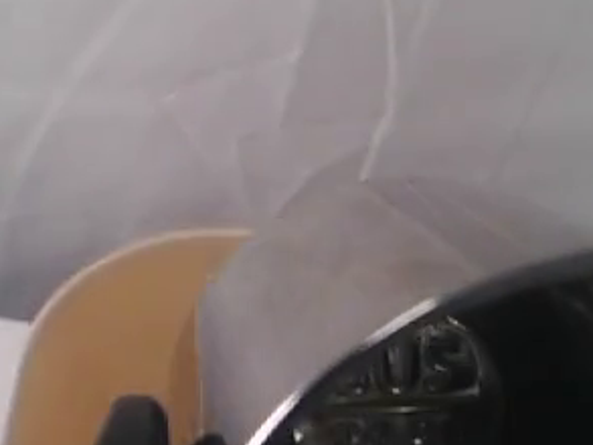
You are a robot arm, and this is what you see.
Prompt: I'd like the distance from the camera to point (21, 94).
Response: roughly 40.3 centimetres

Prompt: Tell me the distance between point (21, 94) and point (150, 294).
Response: roughly 18.1 centimetres

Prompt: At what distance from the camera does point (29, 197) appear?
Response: roughly 44.2 centimetres

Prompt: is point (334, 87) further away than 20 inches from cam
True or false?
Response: false

